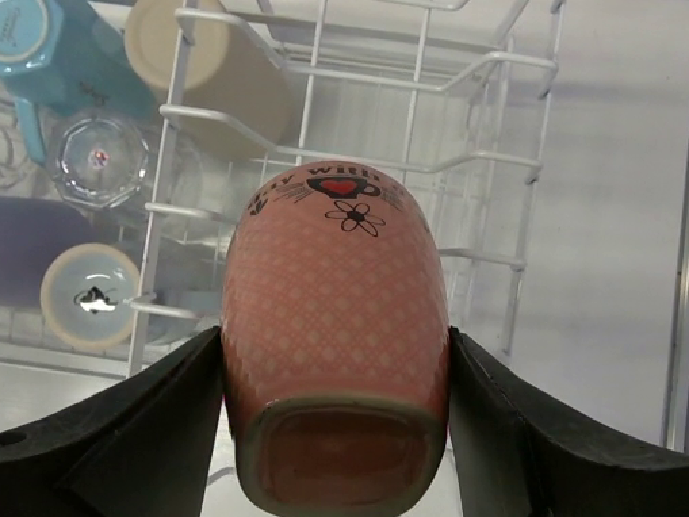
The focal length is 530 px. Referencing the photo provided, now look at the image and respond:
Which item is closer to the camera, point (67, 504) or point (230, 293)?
point (67, 504)

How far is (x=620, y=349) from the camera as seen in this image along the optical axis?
0.449 meters

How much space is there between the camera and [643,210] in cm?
45.0

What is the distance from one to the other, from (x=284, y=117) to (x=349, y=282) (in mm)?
325

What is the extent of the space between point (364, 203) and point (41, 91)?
11.17 inches

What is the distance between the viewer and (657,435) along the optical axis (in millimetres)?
446

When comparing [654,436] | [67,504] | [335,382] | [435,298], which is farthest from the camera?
[654,436]

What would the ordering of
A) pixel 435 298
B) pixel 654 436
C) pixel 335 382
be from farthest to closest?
pixel 654 436 > pixel 435 298 > pixel 335 382

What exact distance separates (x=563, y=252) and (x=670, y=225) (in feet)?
0.311

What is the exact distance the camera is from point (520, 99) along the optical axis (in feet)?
1.491

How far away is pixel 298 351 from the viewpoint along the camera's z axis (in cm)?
11.3

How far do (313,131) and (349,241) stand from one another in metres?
0.348

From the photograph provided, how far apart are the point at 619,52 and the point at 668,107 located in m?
0.063

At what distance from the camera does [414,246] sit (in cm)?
14.0

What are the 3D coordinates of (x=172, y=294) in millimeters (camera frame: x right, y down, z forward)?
(-113, 24, 352)

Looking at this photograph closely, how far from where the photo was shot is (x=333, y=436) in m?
0.119

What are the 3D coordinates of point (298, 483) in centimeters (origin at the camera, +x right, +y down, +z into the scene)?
(-1.1, 5.3, 12.3)

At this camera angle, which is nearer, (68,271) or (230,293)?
(230,293)

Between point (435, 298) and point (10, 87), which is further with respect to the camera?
point (10, 87)

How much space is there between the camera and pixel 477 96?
453 mm

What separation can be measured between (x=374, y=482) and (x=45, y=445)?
3.06 inches

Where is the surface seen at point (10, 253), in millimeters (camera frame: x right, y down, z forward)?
(-209, -3, 333)

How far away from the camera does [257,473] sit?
0.393 ft
